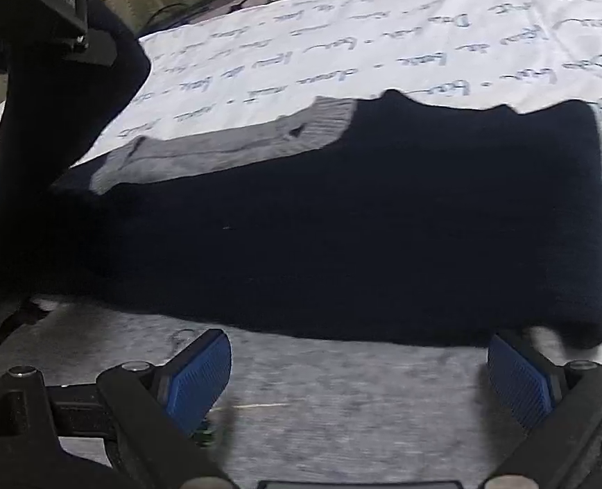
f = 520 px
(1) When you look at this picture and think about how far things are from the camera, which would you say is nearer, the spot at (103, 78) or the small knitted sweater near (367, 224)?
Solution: spot at (103, 78)
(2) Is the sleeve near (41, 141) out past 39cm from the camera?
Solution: No
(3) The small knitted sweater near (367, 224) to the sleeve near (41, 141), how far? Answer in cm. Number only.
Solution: 15.3
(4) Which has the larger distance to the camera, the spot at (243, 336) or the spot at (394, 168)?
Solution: spot at (394, 168)
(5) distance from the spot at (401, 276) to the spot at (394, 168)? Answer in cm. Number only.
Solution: 7.5
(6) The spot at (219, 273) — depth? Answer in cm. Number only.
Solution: 23.3
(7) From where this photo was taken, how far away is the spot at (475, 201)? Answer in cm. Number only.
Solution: 21.2
